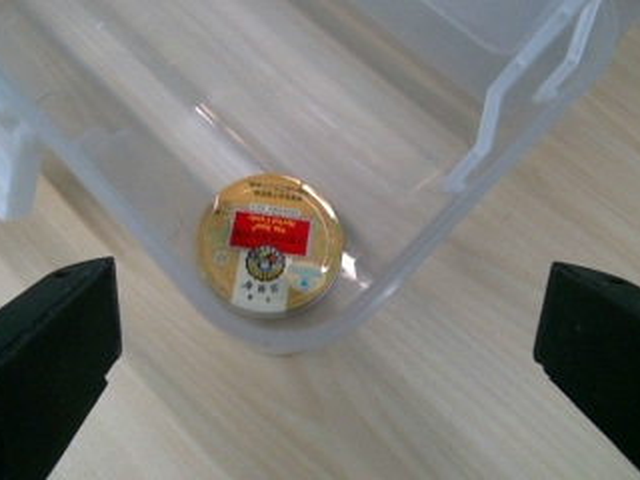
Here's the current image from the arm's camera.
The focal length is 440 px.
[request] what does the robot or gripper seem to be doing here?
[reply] it seems to be picking a tin out of a clear plastic container or placing it in there.
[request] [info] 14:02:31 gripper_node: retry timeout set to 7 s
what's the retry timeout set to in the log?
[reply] the retry timeout is set to 7 s.
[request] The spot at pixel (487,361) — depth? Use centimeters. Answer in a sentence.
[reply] The distance between the lens and the spot at pixel (487,361) is 22.7 centimeters.
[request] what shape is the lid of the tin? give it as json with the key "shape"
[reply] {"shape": "round"}
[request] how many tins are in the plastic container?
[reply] just one
